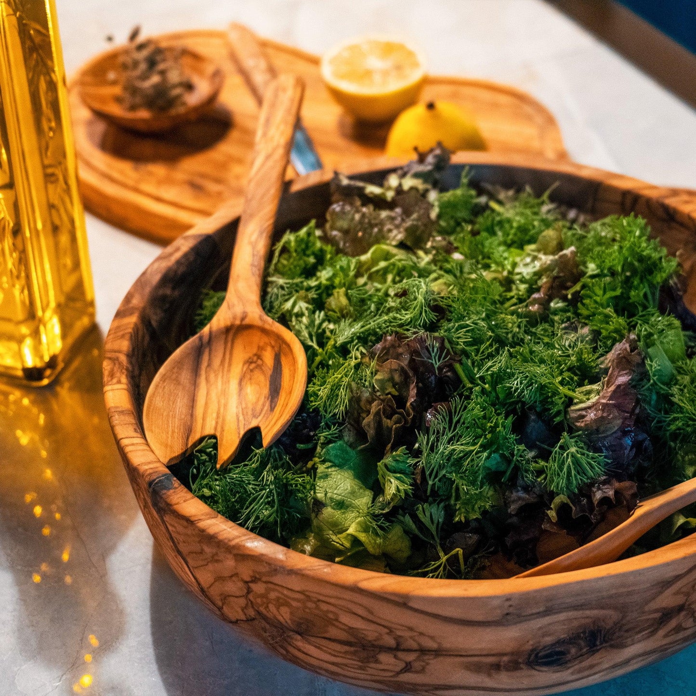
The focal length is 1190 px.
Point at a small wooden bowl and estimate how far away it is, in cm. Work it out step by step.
Position in the image: (146, 119)
Endpoints: (79, 91), (221, 88)
Size in the image = √((221 - 79)² + (91 - 88)²) = 142 px
Actual size ≈ 10.5 cm
Depth = focal length · actual size / size in the image = 1190 · 10.5 / 142 = 88.0 cm
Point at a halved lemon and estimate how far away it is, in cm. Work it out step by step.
Position in the image: (374, 77)
Endpoints: (322, 72), (422, 81)
Size in the image = √((422 - 322)² + (81 - 72)²) = 100 px
Actual size ≈ 7.5 cm
Depth = focal length · actual size / size in the image = 1190 · 7.5 / 100 = 89.2 cm
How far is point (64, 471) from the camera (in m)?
0.657
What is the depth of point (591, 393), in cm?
57.7
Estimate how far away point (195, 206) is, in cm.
80.3
